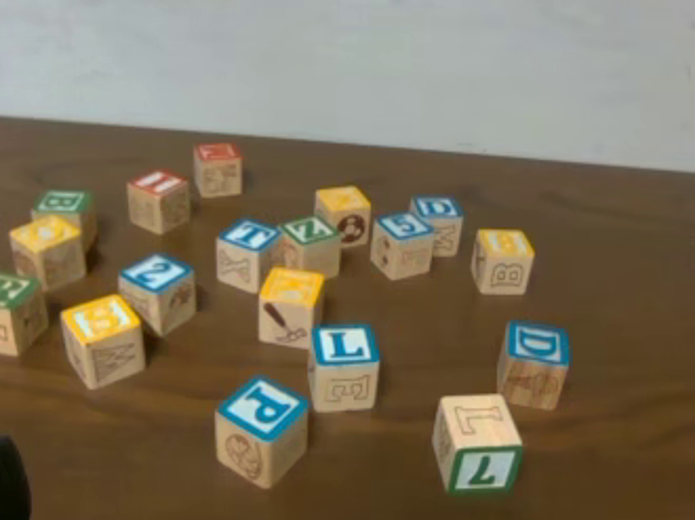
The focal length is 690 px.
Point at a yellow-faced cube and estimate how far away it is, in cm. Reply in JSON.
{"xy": [102, 325], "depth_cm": 33.0}
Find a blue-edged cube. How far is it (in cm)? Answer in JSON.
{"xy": [344, 354], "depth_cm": 32.3}
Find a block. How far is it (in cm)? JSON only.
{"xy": [266, 411], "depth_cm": 28.6}
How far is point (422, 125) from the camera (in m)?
0.61
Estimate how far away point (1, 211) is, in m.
0.47
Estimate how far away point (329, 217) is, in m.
0.45
